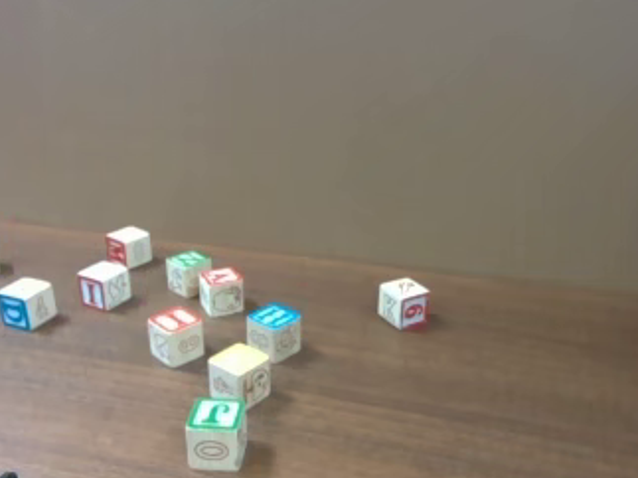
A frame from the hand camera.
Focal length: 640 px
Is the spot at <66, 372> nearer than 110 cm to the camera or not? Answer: Yes
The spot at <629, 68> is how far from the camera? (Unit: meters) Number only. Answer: 0.524
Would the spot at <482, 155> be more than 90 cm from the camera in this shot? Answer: No
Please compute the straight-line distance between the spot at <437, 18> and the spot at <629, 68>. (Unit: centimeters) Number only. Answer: 16.2
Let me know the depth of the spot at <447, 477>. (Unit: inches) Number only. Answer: 14.1
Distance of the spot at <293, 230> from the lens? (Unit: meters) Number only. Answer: 0.656
